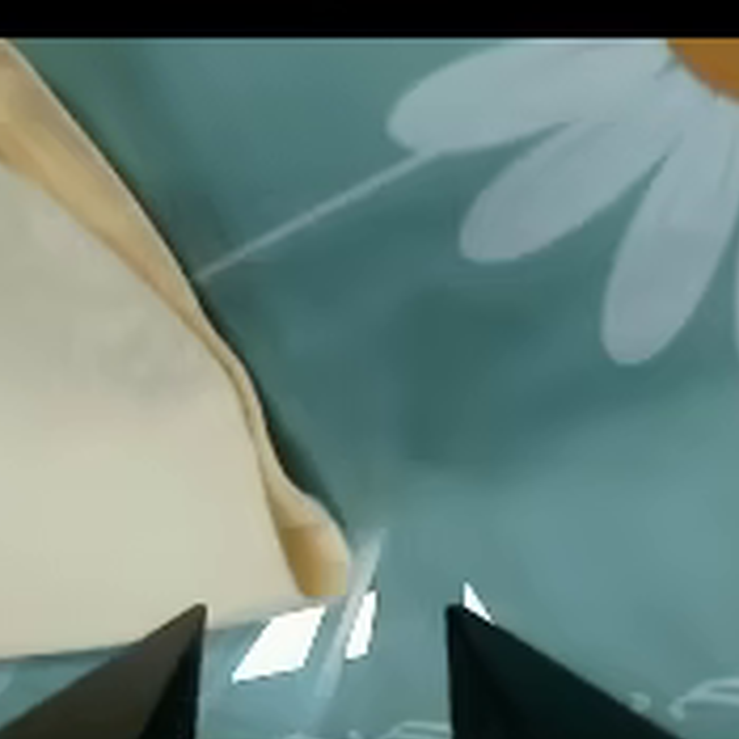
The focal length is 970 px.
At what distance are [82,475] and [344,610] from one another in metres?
0.071

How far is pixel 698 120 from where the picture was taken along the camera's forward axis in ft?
0.484

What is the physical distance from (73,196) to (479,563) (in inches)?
4.39

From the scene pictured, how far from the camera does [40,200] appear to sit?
0.639ft

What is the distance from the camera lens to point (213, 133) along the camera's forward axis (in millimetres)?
176

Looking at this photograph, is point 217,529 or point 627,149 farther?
point 217,529

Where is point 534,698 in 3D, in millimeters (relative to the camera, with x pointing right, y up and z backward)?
(25, -50, -146)

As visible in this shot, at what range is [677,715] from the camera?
205mm

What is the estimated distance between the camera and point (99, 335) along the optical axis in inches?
8.16

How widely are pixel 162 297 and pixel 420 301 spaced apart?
0.177ft

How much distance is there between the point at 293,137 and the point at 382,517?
82 millimetres

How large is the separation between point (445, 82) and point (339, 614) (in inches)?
4.92

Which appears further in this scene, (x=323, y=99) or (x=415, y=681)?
(x=415, y=681)

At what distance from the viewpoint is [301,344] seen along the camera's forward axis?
0.192 meters

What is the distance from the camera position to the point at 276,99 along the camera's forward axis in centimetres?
16.9

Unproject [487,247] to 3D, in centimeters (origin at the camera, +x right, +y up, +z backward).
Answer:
(2.0, 2.1, -16.9)

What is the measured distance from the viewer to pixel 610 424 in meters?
0.177

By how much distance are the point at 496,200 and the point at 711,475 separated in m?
0.062

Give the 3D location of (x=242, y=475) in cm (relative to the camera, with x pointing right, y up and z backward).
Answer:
(-2.8, -2.3, -21.1)

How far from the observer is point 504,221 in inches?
6.53

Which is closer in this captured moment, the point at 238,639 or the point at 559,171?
the point at 559,171
